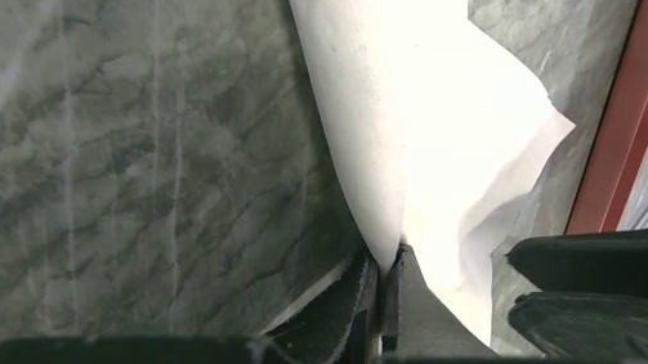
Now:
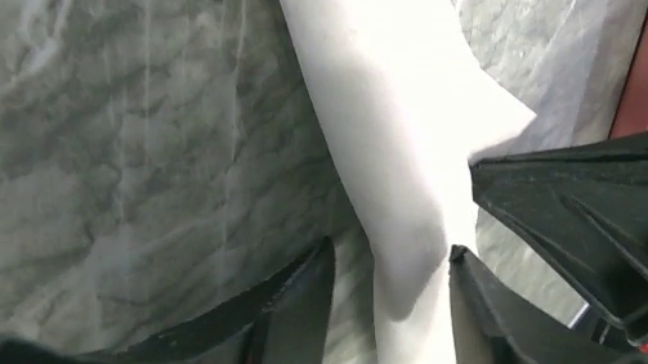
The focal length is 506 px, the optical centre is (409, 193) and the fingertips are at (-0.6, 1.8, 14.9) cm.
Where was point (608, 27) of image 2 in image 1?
[581, 78]
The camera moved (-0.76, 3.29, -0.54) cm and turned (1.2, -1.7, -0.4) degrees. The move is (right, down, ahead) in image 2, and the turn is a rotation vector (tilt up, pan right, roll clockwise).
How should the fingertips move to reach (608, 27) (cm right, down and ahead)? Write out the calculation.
Same point in image 1: (581, 78)
Lens distortion: small
Corrected for the turn = (581, 78) rotated by (-1.2, 1.7, 0.4) degrees = (598, 89)
Parallax in y = 89 − 27 = 62 px
Pixels from centre = 89 − 193 = -104 px
Depth = (focal length × move down − pixels from centre × move ahead) ÷ parallax = (506 × 3.29 − (-104) × (-0.54)) ÷ 62 = (1664.74 − 56.16) ÷ 62 = 1608.58 ÷ 62 = 25.9 cm
Right of the camera ≈ 10.3 cm
Down from the camera ≈ -8.6 cm
From the fingertips = (right, down, depth) − fingertips = (10.3, -8.6, 25.9) − (-0.6, 1.8, 14.9) = (10.9, -10.4, 11.0) cm
Is that point where the fingertips would close? no
